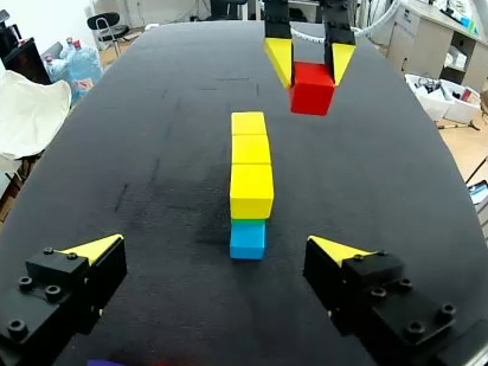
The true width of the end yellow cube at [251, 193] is 3.0 cm.
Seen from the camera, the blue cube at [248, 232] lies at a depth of 21.0 cm.
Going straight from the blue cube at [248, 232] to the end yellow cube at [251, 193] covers 5.7 cm.
